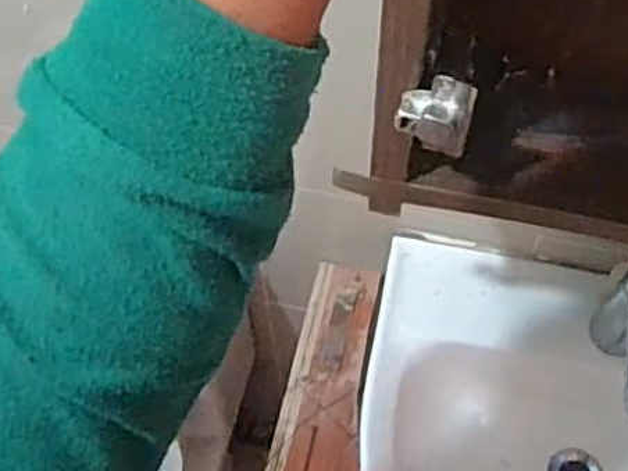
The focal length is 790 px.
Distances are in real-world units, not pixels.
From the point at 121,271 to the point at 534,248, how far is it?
0.62m

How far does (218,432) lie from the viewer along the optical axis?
1050 mm

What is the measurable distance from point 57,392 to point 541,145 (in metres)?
0.36

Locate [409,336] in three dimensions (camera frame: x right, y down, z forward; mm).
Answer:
(93, 98, 770)

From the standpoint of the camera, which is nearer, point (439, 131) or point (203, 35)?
point (203, 35)

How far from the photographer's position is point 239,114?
207 millimetres

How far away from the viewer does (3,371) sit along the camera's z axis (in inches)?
8.97

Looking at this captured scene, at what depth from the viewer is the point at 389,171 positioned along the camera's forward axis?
48.3 centimetres

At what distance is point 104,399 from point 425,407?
61.9 centimetres

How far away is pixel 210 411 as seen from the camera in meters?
1.02

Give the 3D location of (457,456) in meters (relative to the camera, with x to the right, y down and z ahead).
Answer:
(0.147, 0.223, 0.806)

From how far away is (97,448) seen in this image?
0.798 feet

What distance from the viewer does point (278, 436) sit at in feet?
2.65

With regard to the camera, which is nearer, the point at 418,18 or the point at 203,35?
the point at 203,35

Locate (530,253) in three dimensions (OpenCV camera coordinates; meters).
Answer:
(0.219, 0.018, 0.786)

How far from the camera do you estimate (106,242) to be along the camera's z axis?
0.728 ft

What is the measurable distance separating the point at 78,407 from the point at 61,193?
0.202 feet

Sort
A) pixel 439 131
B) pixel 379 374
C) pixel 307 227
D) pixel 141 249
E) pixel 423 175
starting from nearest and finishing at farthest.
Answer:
pixel 141 249 → pixel 439 131 → pixel 423 175 → pixel 379 374 → pixel 307 227

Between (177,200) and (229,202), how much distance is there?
0.049 ft

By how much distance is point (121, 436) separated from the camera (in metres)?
0.25

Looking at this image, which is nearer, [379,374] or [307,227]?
[379,374]

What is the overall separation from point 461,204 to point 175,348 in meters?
0.29

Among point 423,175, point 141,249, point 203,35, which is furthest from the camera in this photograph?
point 423,175
